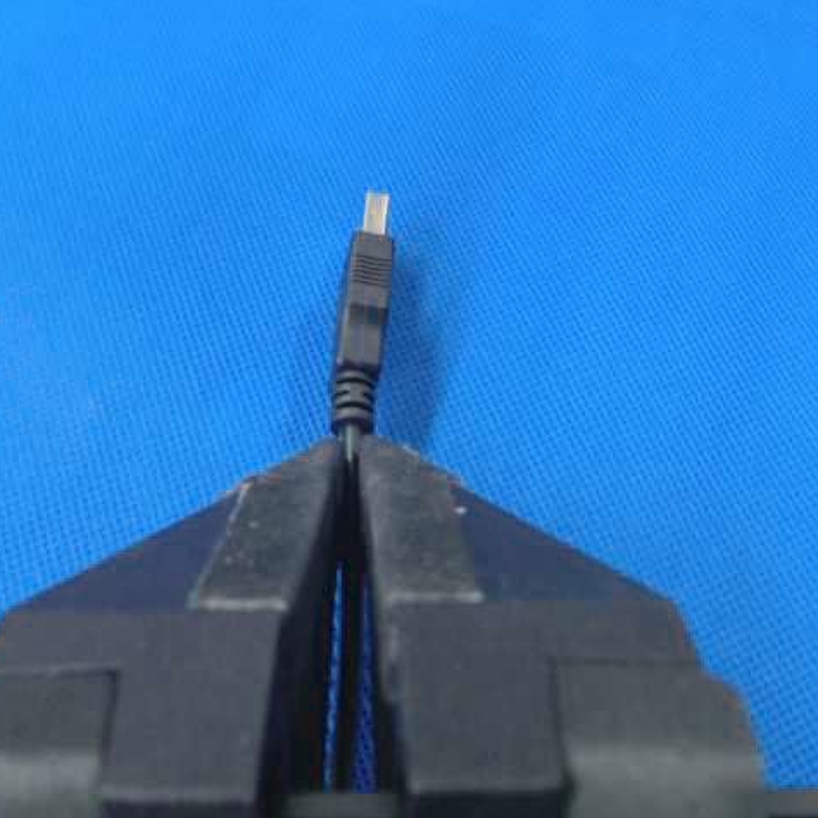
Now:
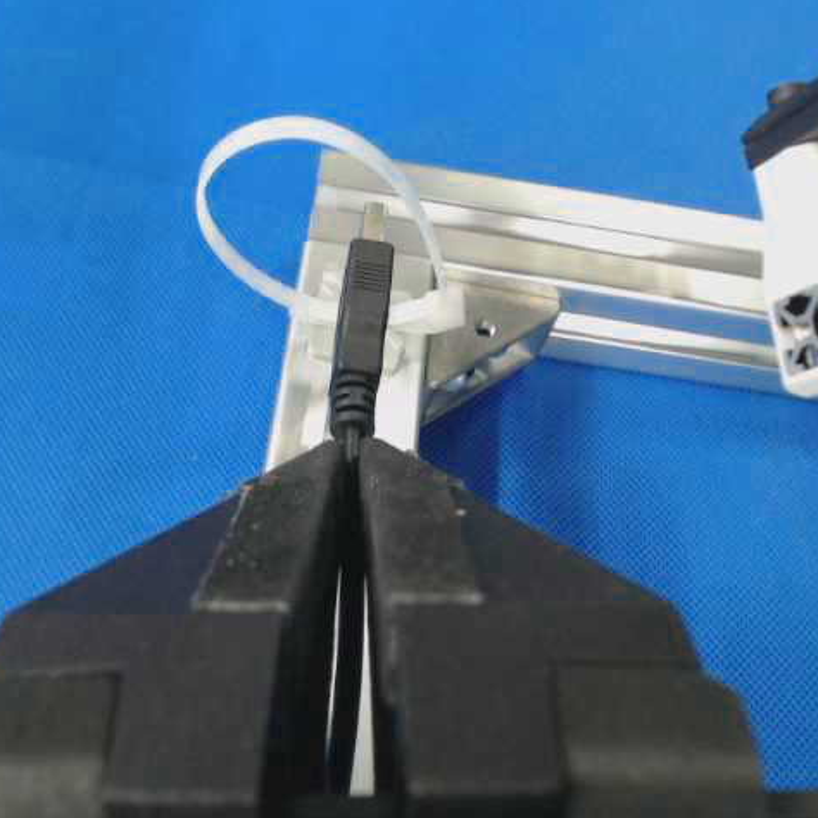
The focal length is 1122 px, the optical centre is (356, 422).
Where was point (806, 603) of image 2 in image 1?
out of view
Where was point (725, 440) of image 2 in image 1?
out of view
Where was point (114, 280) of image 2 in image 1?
out of view
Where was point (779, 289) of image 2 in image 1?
out of view
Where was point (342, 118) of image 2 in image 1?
out of view
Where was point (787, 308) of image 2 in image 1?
out of view
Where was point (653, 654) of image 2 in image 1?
on the gripper
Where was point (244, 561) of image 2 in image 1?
on the gripper
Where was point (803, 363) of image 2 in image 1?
out of view
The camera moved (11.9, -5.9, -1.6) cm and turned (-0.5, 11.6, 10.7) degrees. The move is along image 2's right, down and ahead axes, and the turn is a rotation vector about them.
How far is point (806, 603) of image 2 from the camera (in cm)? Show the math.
In image 1: out of view, so can't triangulate
Depth by eye ≈ 24.0 cm
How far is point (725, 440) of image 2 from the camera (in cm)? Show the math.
In image 1: out of view, so can't triangulate
Depth by eye ≈ 25.9 cm
